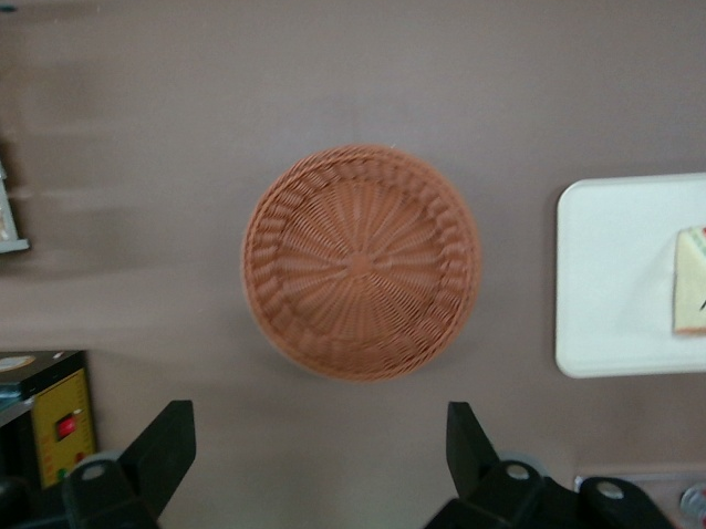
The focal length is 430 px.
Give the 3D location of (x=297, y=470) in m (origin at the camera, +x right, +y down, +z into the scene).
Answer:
(-0.082, 0.304, 0.625)

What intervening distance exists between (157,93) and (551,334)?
0.618m

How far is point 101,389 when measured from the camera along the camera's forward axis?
61.6 cm

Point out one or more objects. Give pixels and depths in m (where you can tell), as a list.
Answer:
- tray [608, 275]: 0.573 m
- sandwich [691, 281]

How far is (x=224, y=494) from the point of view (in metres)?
0.633

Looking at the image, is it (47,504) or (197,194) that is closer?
(47,504)

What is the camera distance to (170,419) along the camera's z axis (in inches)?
5.14

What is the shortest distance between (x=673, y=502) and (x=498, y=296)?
0.406 meters

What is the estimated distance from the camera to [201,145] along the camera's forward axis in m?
0.566

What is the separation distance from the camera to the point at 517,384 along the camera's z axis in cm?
59.8

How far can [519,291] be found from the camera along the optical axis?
580 mm

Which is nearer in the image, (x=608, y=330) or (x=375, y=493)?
(x=608, y=330)

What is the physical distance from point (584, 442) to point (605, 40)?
0.541m

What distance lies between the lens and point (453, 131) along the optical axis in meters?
0.555

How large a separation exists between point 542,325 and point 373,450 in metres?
0.299

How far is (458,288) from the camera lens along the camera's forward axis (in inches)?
21.17

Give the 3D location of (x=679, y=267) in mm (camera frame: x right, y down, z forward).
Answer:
(439, 4, 569)
